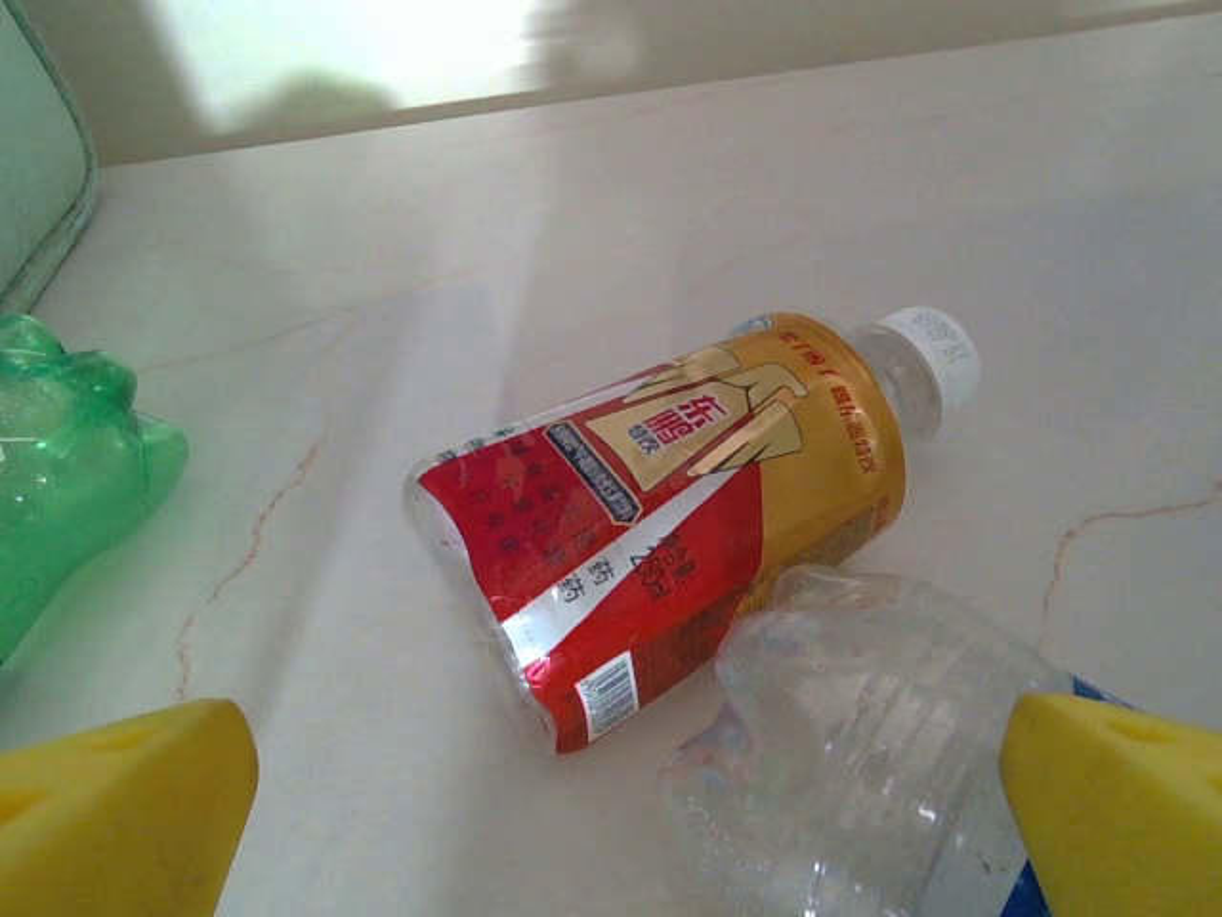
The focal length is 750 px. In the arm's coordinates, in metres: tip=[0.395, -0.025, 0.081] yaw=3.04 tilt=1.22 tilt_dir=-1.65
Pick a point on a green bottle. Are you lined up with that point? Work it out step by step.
Green bottle: at (90, 467)
Spot straight below the gripper: (647, 885)
Offset right in the picture ≈ -0.135 m
Offset up in the picture ≈ 0.088 m
Picture right, in the arm's axes = (cos(yaw), sin(yaw)) = (cos(3.04), sin(3.04)) = (-0.995, 0.101)
Picture up, in the arm's axes = (-sin(yaw), cos(yaw)) = (-0.101, -0.995)
Move = offset right * picture right + offset up * picture up = -0.135 * (-0.995, 0.101) + 0.088 * (-0.101, -0.995) = (0.125, -0.101) m
Target = tip + move = (0.395, -0.025) + (0.125, -0.101) = (0.520, -0.126) m
Length of the move = sqrt(0.125^2 + (-0.101)^2) = 0.161 m
Lined up (within 0.02 m)? 0.161 >= 0.02, so no
